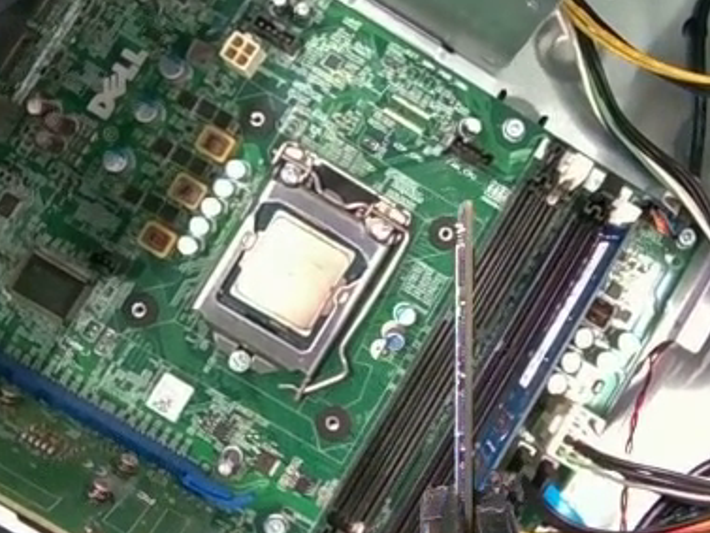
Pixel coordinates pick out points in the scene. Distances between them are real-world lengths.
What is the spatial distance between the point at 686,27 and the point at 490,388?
153 mm

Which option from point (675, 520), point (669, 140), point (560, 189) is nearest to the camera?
point (675, 520)

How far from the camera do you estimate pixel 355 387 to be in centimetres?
25.8

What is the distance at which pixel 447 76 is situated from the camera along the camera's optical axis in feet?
0.834

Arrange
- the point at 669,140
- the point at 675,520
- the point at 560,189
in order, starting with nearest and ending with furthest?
1. the point at 675,520
2. the point at 560,189
3. the point at 669,140

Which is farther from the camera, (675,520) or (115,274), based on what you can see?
(115,274)

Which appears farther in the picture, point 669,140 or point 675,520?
point 669,140

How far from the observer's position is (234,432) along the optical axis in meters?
0.258

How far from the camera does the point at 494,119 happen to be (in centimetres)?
25.5

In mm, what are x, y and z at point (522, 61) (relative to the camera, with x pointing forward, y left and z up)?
(264, -61, 75)

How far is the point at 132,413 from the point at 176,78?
0.112 m

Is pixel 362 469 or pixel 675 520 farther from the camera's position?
pixel 362 469

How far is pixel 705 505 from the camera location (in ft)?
0.677

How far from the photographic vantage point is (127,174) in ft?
0.838

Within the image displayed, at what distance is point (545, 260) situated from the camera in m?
0.250

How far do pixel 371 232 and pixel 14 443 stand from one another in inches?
4.78

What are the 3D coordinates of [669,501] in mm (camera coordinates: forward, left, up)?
(216, -93, -70)

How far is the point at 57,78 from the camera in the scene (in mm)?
254

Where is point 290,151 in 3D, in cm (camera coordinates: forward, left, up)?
(25.3, 2.1, 3.9)

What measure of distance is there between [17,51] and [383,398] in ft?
0.550

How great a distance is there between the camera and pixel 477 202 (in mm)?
256

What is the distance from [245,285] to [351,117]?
2.63 inches

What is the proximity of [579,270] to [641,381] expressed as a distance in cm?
5.4
